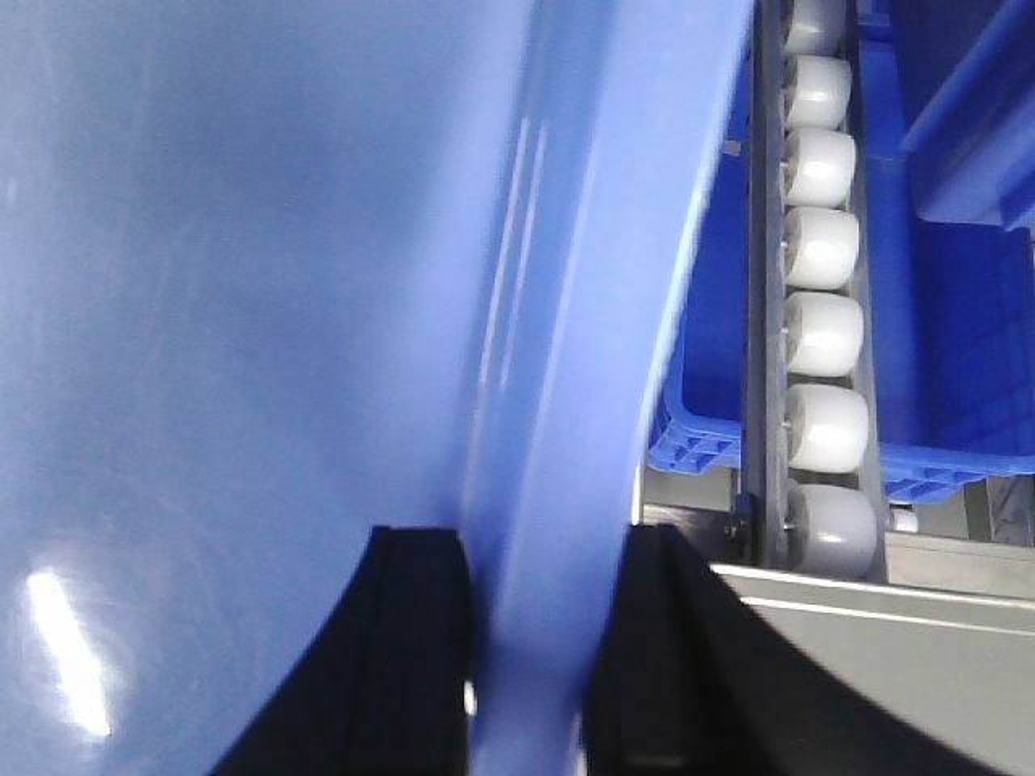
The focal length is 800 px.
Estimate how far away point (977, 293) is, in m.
0.72
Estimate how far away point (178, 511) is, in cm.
16.7
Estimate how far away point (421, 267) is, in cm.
17.4
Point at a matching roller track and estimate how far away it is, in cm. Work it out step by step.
Pixel: (825, 340)
Endpoints: (748, 295), (867, 287)
Apparent size = √((867 − 748)² + (295 − 287)²) = 119 px
Physical size ≈ 4.0 cm
Distance = focal length × physical size ÷ apparent size = 800 × 4.0 ÷ 119 = 26.9 cm
